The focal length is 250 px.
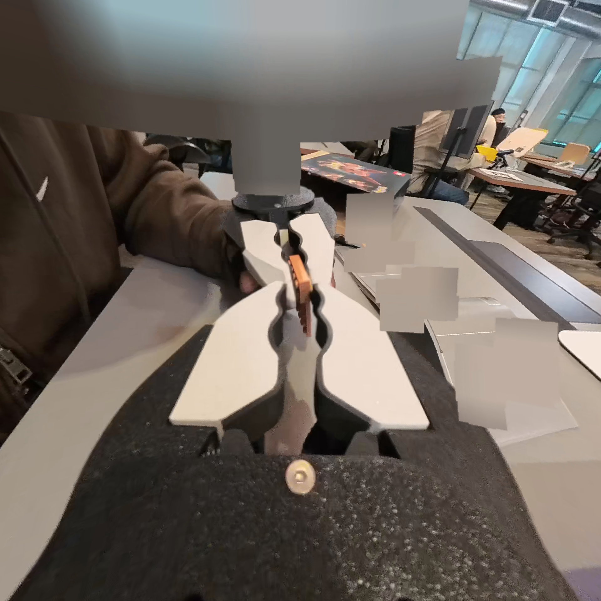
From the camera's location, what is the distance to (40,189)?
197 mm

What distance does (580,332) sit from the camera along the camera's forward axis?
0.348 meters

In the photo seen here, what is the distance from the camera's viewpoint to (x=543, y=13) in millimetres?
4447

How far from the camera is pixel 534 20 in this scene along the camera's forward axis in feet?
15.053

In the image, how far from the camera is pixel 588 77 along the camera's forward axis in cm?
468.6

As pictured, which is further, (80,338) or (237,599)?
(80,338)

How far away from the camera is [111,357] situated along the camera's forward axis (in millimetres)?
226

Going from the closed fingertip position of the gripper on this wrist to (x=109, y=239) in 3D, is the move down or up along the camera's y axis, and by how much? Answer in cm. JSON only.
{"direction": "up", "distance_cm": 6.1}

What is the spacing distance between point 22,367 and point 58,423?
5.1 cm

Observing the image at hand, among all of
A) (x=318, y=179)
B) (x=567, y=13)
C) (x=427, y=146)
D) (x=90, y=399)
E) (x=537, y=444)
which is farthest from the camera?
(x=567, y=13)

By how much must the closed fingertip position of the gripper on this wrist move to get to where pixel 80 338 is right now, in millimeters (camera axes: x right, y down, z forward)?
(-217, 46, 106)

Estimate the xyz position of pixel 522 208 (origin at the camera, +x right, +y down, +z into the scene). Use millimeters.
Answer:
(2968, -1224, 3370)

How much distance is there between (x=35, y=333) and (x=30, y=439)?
0.079 m

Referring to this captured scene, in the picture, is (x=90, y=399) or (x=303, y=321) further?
(x=90, y=399)

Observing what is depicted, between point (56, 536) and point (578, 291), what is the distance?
672mm

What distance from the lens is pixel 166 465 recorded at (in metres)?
0.054

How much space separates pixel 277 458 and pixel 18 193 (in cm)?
25.8

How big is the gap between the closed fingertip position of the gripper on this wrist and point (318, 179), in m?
0.507

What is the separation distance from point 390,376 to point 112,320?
28.3 centimetres

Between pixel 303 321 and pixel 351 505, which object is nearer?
pixel 351 505

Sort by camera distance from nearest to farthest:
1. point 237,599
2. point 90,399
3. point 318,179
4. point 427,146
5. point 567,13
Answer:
point 237,599 < point 90,399 < point 318,179 < point 427,146 < point 567,13

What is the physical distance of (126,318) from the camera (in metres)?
0.261

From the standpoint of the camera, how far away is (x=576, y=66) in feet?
15.603

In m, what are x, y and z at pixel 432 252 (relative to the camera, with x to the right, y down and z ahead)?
(0.253, -0.092, 0.484)

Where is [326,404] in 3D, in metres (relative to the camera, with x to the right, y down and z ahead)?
(0.007, 0.030, 0.072)

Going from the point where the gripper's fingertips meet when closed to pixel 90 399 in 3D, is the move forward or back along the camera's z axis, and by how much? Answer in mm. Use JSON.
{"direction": "forward", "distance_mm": 51}

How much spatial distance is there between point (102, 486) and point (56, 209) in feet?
0.852
